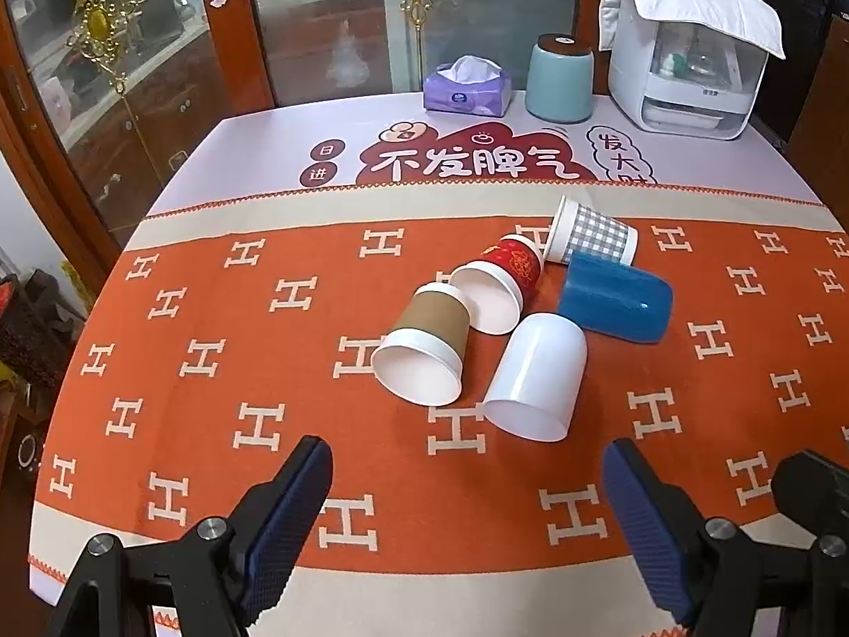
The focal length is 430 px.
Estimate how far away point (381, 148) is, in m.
0.609
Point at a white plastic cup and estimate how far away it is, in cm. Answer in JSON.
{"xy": [536, 376], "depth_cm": 31.7}
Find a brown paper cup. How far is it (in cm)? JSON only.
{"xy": [423, 345], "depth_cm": 31.4}
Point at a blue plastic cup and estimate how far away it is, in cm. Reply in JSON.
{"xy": [616, 307], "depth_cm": 37.0}
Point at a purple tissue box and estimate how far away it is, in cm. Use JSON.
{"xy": [468, 88], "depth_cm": 64.0}
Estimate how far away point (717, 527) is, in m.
0.071
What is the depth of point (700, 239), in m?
0.495
